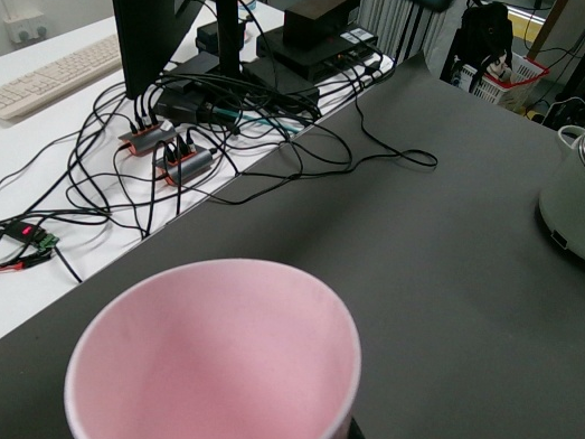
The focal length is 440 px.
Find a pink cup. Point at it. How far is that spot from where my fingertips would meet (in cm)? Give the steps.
Where the fingertips would meet: pixel (238, 434), depth ≈ 16.4 cm
Pink cup: pixel (213, 380), depth ≈ 15.8 cm
Ahead = object depth − fingertip depth = 15.8 − 16.4 = -0.6 cm
Right of the fingertips ≈ -0.9 cm
Down from the fingertips ≈ -2.2 cm
Straight-line distance = √(ahead² + right² + down²) = √((-0.6)² + (-0.9)² + (-2.2)²) = 2.5 cm
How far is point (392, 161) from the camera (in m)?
0.85
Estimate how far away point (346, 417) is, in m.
0.10
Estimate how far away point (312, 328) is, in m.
0.13
